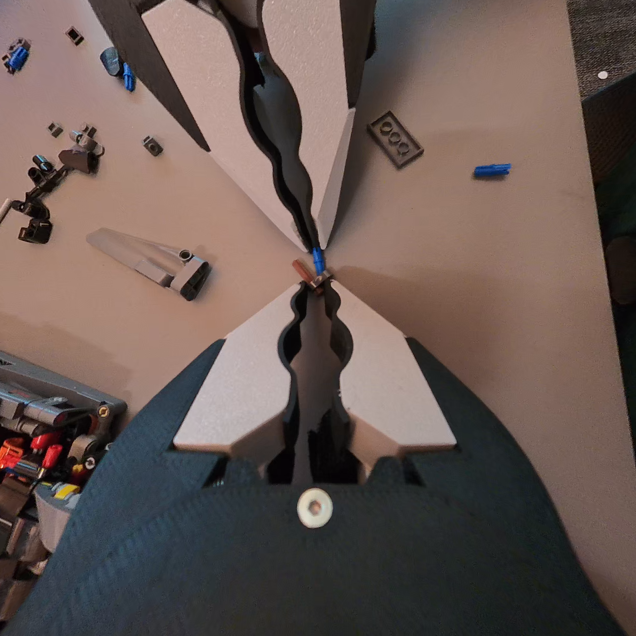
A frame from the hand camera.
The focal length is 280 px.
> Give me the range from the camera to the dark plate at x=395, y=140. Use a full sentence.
Measured from the camera, the dark plate at x=395, y=140 is 0.155 m away.
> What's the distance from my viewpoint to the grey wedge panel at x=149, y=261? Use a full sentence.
The estimated depth of the grey wedge panel at x=149, y=261 from the camera is 0.167 m.
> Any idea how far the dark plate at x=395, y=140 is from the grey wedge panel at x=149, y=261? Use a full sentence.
In the real scene, the dark plate at x=395, y=140 and the grey wedge panel at x=149, y=261 are separated by 0.159 m, point to point.
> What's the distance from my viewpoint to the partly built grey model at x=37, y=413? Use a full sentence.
From the lens, the partly built grey model at x=37, y=413 is about 0.131 m away.
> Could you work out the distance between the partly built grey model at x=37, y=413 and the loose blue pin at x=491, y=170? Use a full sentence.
The vector from the partly built grey model at x=37, y=413 to the loose blue pin at x=491, y=170 has a length of 0.250 m.
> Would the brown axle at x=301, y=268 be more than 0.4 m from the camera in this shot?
nope
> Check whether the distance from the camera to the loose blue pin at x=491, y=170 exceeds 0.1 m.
yep
